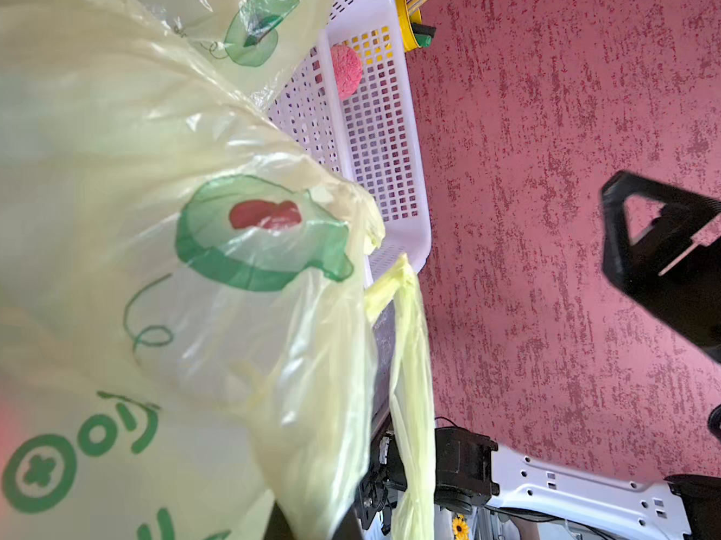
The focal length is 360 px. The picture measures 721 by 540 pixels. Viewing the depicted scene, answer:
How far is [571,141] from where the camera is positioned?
0.693m

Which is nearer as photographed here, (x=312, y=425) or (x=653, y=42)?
(x=312, y=425)

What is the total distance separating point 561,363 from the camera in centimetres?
76.3

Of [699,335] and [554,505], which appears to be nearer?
[699,335]

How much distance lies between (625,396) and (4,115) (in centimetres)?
89.1

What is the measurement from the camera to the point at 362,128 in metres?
0.526

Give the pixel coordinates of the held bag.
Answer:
(77, 461)

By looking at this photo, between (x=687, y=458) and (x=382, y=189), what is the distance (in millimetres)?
680

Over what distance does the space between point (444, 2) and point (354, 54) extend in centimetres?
39.3

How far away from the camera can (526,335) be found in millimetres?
777

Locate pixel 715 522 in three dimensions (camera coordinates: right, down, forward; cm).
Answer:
(34.7, 23.3, 42.8)

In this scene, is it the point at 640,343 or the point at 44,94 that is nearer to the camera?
the point at 44,94

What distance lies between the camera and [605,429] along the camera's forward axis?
2.482ft

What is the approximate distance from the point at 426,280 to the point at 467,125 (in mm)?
309

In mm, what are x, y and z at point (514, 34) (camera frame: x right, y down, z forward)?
(279, -407, 694)

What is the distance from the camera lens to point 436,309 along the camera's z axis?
83.4 centimetres

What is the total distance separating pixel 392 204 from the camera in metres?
0.550

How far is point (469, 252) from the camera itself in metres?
0.787
